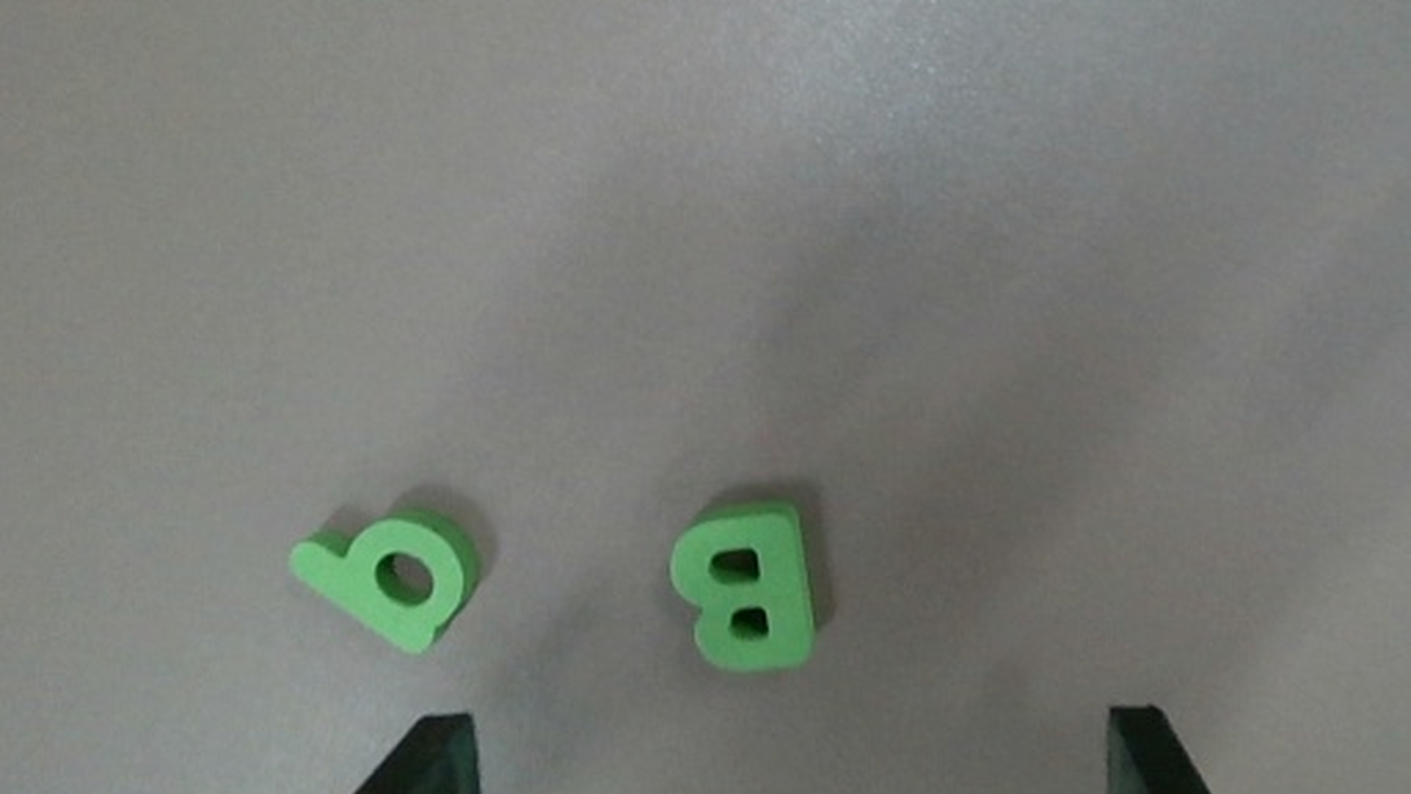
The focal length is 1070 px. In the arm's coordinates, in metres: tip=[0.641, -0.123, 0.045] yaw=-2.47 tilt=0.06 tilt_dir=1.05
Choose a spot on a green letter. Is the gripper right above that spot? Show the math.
Green letter: pixel (739, 555)
Where the gripper would land: (821, 609)
Error right in the image ≈ -0.016 m
Error up in the image ≈ 0.009 m
Image right, in the arm's axes = (cos(yaw), sin(yaw)) = (cos(-2.47), sin(-2.47)) = (-0.783, -0.622)
Image up, in the arm's axes = (-sin(yaw), cos(yaw)) = (0.622, -0.783)
Move = error right × image right + error up × image up = -0.016 × (-0.783, -0.622) + 0.009 × (0.622, -0.783) = (0.018, 0.003) m
New position = tip + move = (0.641, -0.123) + (0.018, 0.003) = (0.659, -0.120) m
Length of the move = √(0.018² + 0.003²) = 0.018 m
Lined up (within 0.02 m)? 0.018 < 0.02, so yes
